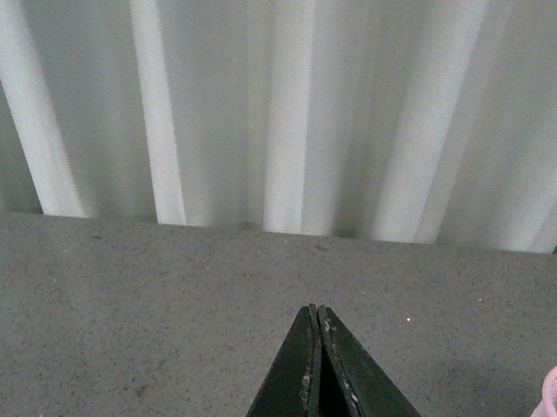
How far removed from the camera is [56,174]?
0.543 m

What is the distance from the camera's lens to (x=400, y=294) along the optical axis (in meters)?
0.487

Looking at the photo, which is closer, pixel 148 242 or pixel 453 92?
pixel 453 92

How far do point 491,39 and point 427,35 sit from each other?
0.062 metres

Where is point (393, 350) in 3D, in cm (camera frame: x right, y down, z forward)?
(11.1, 13.8, 41.8)

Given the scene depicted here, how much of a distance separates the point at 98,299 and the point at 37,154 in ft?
0.671

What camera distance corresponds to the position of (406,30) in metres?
0.464

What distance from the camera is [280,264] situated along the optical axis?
52.4 centimetres

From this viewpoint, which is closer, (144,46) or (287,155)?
(144,46)

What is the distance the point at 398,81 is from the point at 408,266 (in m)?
0.217

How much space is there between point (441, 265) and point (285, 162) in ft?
0.754

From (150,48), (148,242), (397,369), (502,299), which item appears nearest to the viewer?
(397,369)

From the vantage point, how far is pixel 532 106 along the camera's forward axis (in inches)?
19.89

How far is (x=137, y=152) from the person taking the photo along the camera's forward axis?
1.857ft

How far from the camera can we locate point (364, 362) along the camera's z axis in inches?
3.03

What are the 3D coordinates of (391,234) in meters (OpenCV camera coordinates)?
(0.148, 0.035, 0.576)

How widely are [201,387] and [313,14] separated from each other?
354 mm

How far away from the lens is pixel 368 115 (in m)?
0.529

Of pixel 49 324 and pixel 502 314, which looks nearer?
pixel 49 324

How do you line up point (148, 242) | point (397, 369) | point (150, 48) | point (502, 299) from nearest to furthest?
point (397, 369), point (150, 48), point (502, 299), point (148, 242)

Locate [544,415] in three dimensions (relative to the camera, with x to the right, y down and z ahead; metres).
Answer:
(0.169, 0.131, 0.272)

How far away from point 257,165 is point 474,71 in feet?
0.876

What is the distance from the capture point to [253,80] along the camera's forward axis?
514 mm
